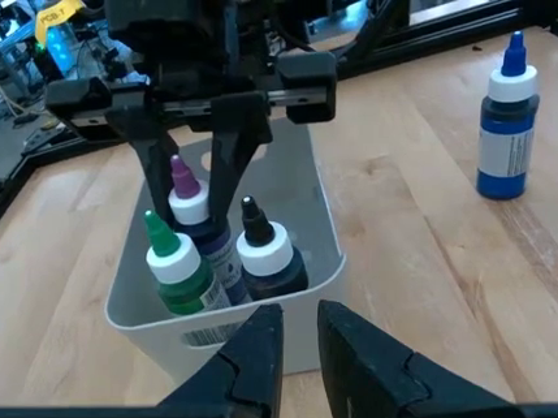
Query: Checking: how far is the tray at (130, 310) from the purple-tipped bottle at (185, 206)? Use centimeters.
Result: Measured in 3D, the distance from the tray at (130, 310) to the purple-tipped bottle at (185, 206) is 7.2 cm.
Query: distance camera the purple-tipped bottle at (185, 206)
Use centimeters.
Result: The distance from the camera to the purple-tipped bottle at (185, 206) is 24.6 cm.
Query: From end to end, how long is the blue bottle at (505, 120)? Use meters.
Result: At full length, the blue bottle at (505, 120) measures close to 0.116 m.
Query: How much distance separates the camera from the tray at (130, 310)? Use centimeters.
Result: The tray at (130, 310) appears at a camera distance of 25.4 cm.
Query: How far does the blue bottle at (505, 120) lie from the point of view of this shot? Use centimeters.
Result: The camera is separated from the blue bottle at (505, 120) by 28.1 cm.
